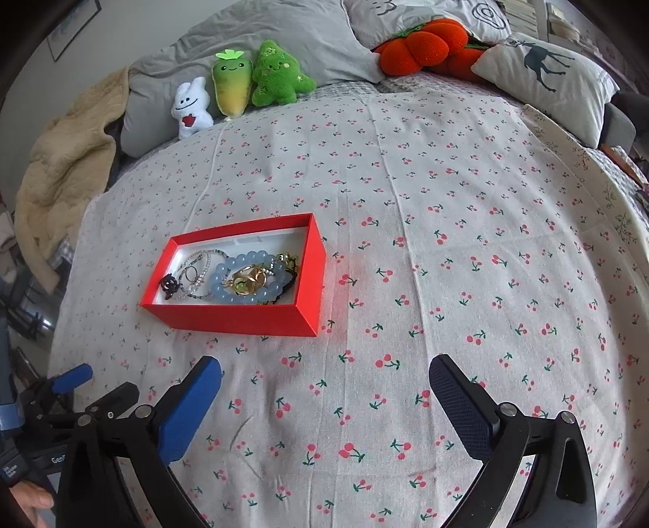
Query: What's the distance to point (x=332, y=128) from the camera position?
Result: 36.1 cm.
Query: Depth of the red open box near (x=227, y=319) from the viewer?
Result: 20.0 cm.
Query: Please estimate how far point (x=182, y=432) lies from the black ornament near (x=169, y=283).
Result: 19.3 cm.
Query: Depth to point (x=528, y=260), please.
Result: 19.7 cm.
